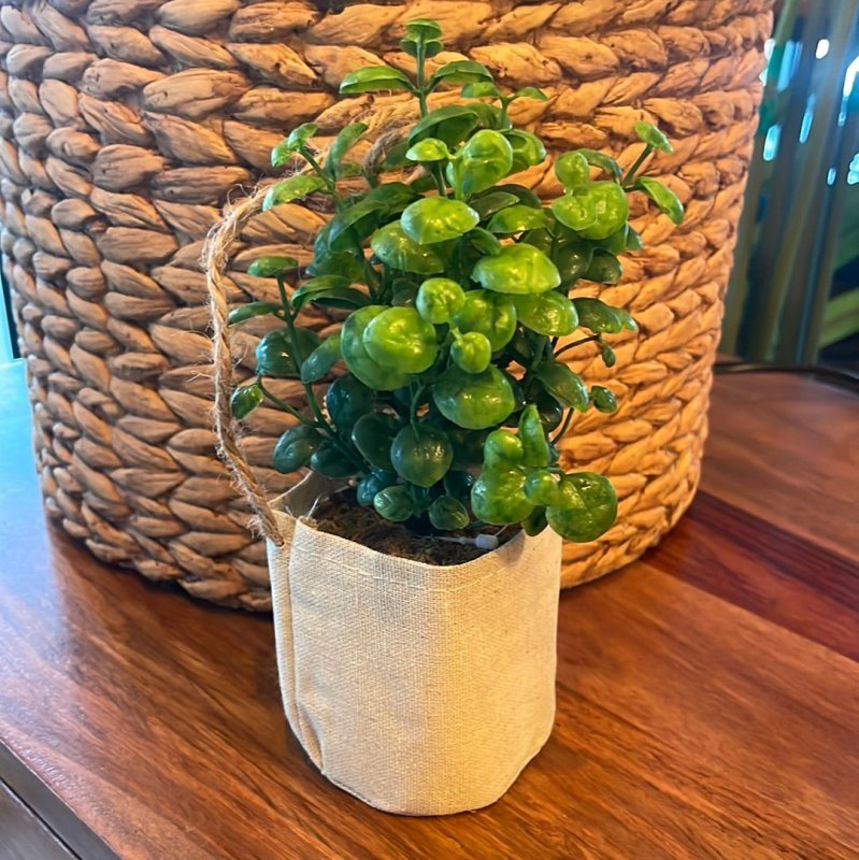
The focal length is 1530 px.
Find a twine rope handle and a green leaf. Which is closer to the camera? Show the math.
Twine rope handle: pixel (225, 362), depth ≈ 48.4 cm
Green leaf: pixel (517, 271), depth ≈ 42.2 cm
Compare the depths: 42.2 < 48.4
Closer to the camera: green leaf
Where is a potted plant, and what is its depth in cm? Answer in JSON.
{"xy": [433, 433], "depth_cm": 46.5}
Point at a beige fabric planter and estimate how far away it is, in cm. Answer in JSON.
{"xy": [414, 662], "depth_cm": 48.8}
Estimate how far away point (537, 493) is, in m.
0.435
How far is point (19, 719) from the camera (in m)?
0.550
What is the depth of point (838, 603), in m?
0.637
